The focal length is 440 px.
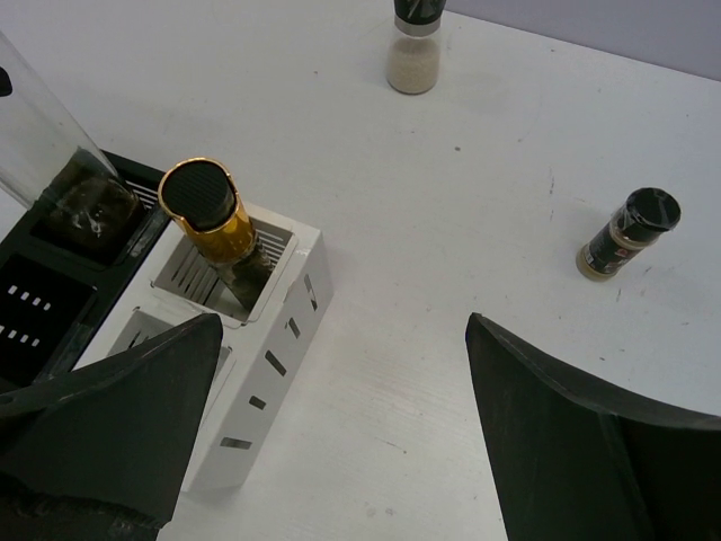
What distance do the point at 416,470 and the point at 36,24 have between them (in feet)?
2.469

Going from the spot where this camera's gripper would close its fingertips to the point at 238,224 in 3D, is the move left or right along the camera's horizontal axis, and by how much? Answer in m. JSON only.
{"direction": "left", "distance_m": 0.071}

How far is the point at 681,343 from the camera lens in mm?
409

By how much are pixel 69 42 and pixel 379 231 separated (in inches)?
20.13

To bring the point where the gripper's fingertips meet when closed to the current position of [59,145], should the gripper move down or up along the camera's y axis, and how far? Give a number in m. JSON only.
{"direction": "up", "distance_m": 0.094}

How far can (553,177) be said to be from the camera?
485 mm

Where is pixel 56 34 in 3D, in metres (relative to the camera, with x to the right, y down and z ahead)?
(-0.417, -0.333, 0.598)

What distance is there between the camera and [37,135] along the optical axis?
24.7 cm

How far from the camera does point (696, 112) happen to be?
20.35 inches

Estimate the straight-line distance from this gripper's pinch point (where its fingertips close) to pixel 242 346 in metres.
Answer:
0.157

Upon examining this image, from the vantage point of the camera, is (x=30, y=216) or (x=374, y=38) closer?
(x=30, y=216)

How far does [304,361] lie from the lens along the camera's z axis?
413 millimetres

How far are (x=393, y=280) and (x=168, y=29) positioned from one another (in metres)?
0.476

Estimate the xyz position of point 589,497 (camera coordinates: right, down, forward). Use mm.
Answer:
(38, 36, 72)

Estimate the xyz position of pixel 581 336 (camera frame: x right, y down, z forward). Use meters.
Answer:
(0.209, 0.056, 0.415)

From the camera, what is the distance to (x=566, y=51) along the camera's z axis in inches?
22.05

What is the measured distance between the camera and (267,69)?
1.840 ft

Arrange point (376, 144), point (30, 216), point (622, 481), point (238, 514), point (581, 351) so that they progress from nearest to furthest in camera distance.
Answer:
point (622, 481) < point (30, 216) < point (238, 514) < point (581, 351) < point (376, 144)

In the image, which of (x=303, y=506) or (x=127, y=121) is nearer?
(x=303, y=506)

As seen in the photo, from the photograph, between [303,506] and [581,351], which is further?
[581,351]

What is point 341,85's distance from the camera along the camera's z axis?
54.7 cm

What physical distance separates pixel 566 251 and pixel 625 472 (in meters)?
0.428

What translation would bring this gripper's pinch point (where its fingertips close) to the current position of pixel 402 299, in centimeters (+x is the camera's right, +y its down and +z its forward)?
(4.7, 0.5, 28.5)

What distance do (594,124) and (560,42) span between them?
13.7cm

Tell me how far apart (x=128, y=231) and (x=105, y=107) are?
31.8cm

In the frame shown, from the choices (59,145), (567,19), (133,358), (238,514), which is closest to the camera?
(133,358)

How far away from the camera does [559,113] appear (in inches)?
20.49
